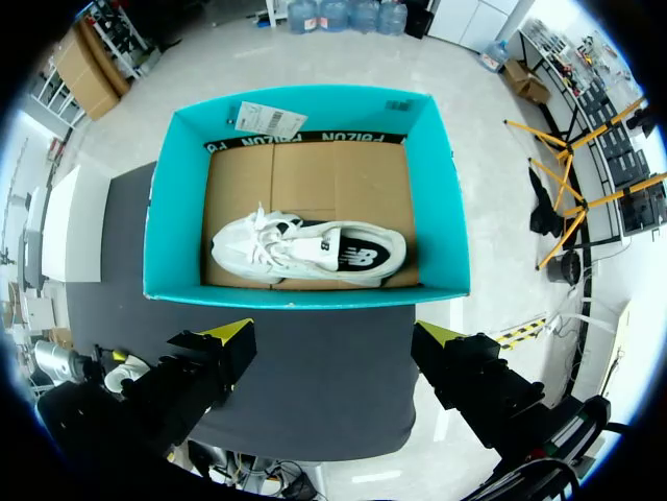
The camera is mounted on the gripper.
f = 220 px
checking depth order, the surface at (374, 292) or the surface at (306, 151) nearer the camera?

Closer: the surface at (374, 292)

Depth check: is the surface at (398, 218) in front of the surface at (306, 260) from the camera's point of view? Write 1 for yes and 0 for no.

0

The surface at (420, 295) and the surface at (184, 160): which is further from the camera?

The surface at (184, 160) is deeper.

